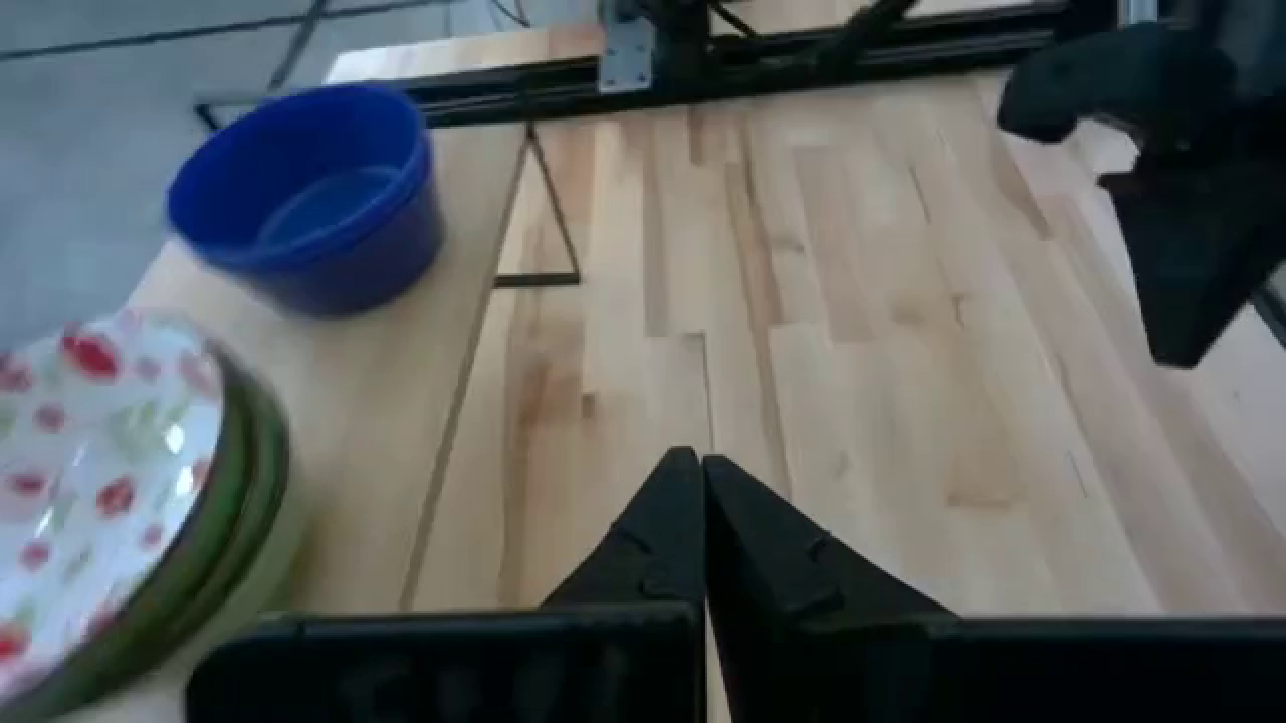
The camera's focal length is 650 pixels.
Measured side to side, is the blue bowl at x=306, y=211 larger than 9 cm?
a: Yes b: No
a: Yes
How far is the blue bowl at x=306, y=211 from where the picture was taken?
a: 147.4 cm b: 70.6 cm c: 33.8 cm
c: 33.8 cm
